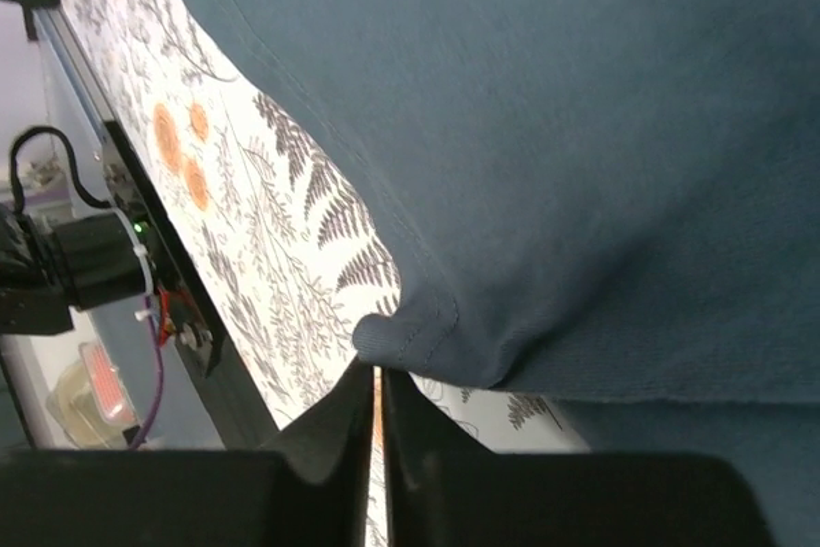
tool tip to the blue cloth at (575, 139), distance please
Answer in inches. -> 3.3
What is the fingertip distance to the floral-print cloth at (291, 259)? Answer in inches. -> 3.6
